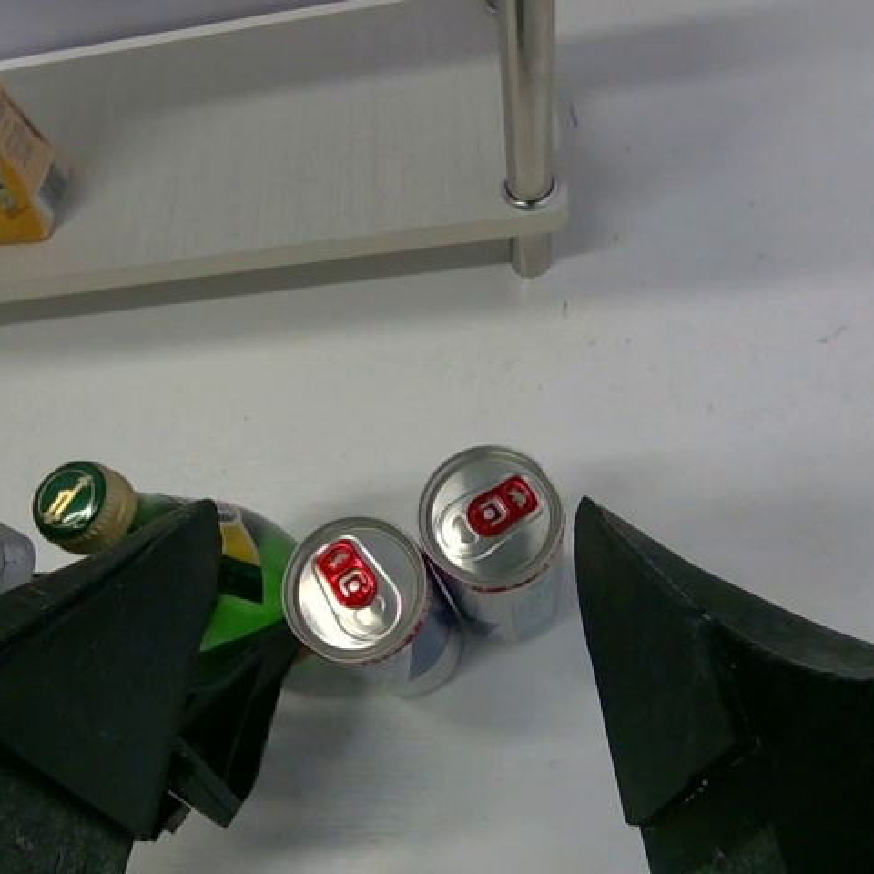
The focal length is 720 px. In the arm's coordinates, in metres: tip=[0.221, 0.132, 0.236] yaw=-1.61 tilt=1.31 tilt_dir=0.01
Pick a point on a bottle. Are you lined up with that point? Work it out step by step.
Bottle: pixel (86, 508)
Where the gripper would land if lowered straight down: (496, 660)
Offset right in the picture ≈ -0.108 m
Offset up in the picture ≈ 0.025 m
Picture right, in the arm's axes = (cos(yaw), sin(yaw)) = (cos(-1.61), sin(-1.61)) = (-0.039, -0.999)
Picture up, in the arm's axes = (-sin(yaw), cos(yaw)) = (0.999, -0.039)
Move = offset right × picture right + offset up × picture up = -0.108 × (-0.039, -0.999) + 0.025 × (0.999, -0.039) = (0.029, 0.107) m
Target = tip + move = (0.221, 0.132) + (0.029, 0.107) = (0.250, 0.239) m
Length of the move = √(0.029² + 0.107²) = 0.111 m
Lined up (within 0.02 m)? 0.111 ≥ 0.02, so no
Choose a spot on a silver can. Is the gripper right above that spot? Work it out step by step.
Silver can: pixel (365, 605)
Where the gripper would land if lowered straight down: (496, 660)
Offset right in the picture ≈ -0.032 m
Offset up in the picture ≈ 0.003 m
Picture right, in the arm's axes = (cos(yaw), sin(yaw)) = (cos(-1.61), sin(-1.61)) = (-0.039, -0.999)
Picture up, in the arm's axes = (-sin(yaw), cos(yaw)) = (0.999, -0.039)
Move = offset right × picture right + offset up × picture up = -0.032 × (-0.039, -0.999) + 0.003 × (0.999, -0.039) = (0.004, 0.032) m
Target = tip + move = (0.221, 0.132) + (0.004, 0.032) = (0.225, 0.164) m
Length of the move = √(0.004² + 0.032²) = 0.032 m
Lined up (within 0.02 m)? 0.032 ≥ 0.02, so no
